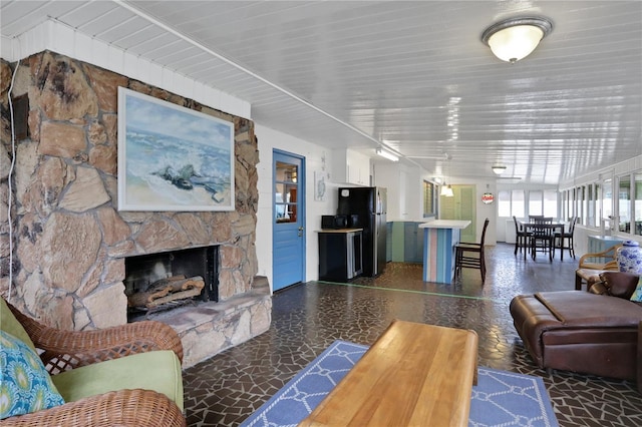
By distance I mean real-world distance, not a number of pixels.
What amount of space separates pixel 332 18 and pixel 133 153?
5.34ft

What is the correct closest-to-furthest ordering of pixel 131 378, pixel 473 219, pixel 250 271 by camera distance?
pixel 131 378
pixel 250 271
pixel 473 219

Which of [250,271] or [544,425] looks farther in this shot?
[250,271]

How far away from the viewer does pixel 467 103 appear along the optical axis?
3.50m

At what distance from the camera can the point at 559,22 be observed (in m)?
1.98

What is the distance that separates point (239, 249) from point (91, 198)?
1446 millimetres

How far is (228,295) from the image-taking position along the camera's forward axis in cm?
336

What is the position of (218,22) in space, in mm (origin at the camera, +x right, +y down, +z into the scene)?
(-607, -1129, 2105)

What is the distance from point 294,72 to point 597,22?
6.44ft

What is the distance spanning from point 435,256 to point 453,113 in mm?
2758

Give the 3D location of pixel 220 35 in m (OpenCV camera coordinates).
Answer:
(-0.64, -1.14, 2.27)

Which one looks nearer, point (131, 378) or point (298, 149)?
point (131, 378)

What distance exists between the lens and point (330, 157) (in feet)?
20.8

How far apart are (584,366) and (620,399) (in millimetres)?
280

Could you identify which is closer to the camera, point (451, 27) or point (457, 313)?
point (451, 27)

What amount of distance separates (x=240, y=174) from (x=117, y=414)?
2.56 metres

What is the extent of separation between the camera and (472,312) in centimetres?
418

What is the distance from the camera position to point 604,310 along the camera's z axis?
2680mm

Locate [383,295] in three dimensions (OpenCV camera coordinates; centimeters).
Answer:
(88, 115, 501)

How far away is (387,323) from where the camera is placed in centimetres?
378

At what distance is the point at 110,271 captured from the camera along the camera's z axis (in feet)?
7.89

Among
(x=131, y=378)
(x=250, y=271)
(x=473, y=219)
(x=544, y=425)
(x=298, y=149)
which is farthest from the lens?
(x=473, y=219)

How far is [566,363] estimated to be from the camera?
262 centimetres
